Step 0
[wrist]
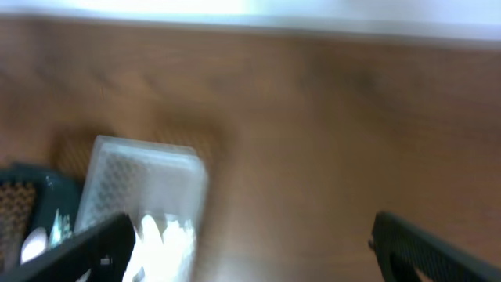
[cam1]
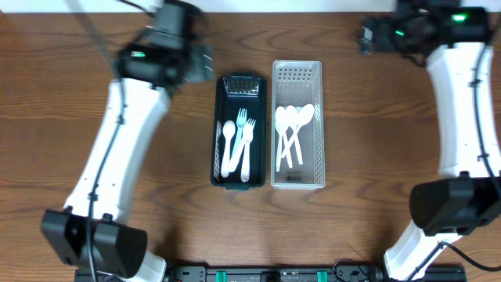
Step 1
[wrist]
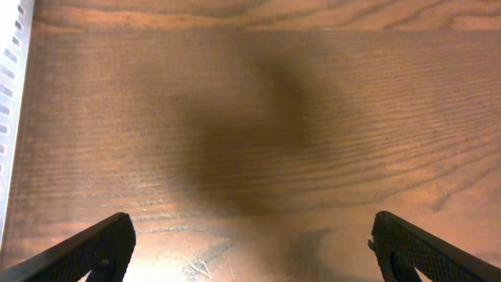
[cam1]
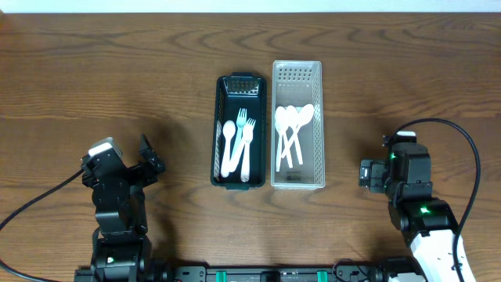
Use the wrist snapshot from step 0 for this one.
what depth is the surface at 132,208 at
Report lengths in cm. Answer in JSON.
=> {"result_cm": 37.3}
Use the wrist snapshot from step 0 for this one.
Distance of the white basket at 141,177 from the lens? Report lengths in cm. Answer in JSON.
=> {"result_cm": 38.3}
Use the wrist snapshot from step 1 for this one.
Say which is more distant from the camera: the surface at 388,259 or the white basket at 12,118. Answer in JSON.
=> {"result": "white basket at 12,118"}
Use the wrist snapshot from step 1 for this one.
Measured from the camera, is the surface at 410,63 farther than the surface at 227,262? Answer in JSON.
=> {"result": true}
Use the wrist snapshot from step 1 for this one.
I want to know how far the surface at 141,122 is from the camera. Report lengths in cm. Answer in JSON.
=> {"result_cm": 20.4}
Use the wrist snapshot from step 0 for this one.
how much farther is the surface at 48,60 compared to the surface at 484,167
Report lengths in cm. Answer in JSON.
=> {"result_cm": 10.5}
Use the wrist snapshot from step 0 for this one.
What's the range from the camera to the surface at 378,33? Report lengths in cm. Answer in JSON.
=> {"result_cm": 38.7}
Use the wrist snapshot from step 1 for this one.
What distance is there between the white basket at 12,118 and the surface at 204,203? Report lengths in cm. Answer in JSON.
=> {"result_cm": 15.7}
